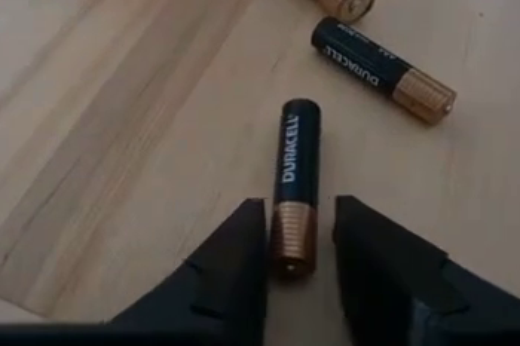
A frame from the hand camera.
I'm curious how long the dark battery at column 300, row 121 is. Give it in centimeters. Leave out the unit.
4.4
